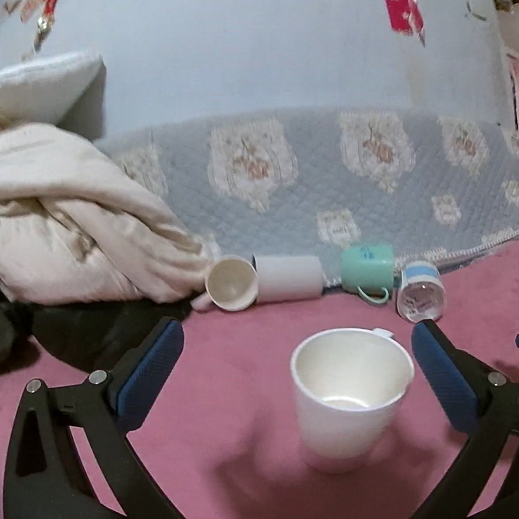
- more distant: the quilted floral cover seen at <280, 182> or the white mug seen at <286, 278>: The quilted floral cover.
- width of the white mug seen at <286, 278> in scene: 71 mm.
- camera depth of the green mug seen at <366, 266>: 433 mm.
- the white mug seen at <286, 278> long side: 108 mm.
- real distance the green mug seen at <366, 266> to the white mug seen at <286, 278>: 133 mm.
